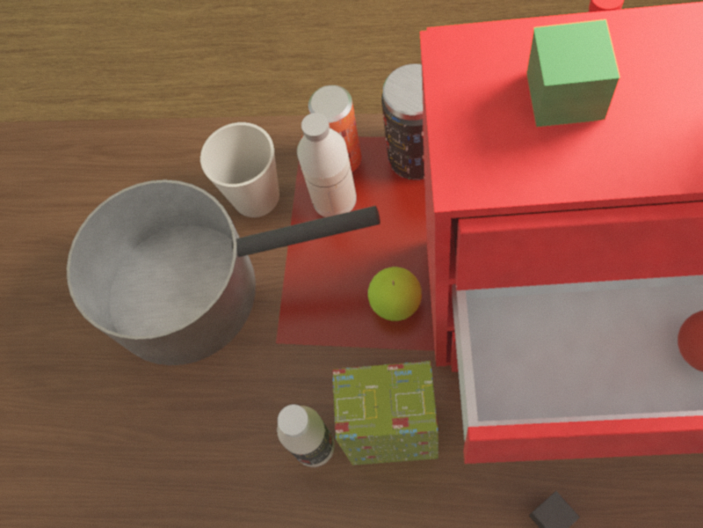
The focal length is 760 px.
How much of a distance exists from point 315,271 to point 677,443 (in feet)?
1.570

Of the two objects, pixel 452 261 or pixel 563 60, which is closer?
pixel 563 60

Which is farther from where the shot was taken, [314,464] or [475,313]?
[314,464]

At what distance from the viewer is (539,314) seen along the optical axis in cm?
77.3

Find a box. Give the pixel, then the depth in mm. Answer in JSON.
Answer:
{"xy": [386, 413], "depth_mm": 737}

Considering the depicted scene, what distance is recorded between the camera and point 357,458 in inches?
32.82

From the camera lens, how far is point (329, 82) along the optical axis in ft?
6.835

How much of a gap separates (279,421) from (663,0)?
182.9 cm

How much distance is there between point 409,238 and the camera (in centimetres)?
98.1

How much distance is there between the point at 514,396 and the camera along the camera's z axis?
743 millimetres

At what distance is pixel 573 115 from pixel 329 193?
16.96 inches

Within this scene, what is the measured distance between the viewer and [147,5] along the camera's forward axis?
7.423ft

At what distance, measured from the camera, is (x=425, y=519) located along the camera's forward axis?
33.19 inches

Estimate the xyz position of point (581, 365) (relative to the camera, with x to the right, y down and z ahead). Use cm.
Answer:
(22.5, 9.9, 74.8)

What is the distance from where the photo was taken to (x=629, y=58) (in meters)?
0.581

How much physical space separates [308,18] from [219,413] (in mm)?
1539

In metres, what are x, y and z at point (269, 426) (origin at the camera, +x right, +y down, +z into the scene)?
(-0.097, 0.192, 0.903)

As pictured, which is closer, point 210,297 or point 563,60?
point 563,60

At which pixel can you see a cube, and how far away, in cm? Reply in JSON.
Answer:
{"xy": [554, 513], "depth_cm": 79.9}

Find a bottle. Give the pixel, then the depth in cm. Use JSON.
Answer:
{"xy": [326, 167], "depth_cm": 89.0}
